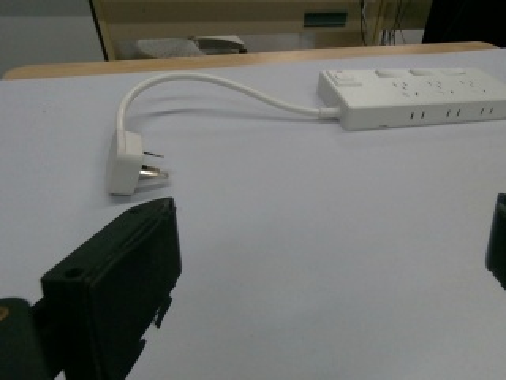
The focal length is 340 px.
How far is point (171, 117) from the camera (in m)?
0.324
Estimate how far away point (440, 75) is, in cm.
40.1
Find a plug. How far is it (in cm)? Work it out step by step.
Pixel: (128, 170)
Edges: (136, 133), (136, 186)
Apparent span = 186 - 133 = 53 px
Actual span ≈ 3.7 cm
Distance from the camera = focal length * actual span / apparent span = 340 * 3.7 / 53 = 23.7 cm
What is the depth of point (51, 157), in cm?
26.5
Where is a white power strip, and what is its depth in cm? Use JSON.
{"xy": [385, 98], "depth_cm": 33.9}
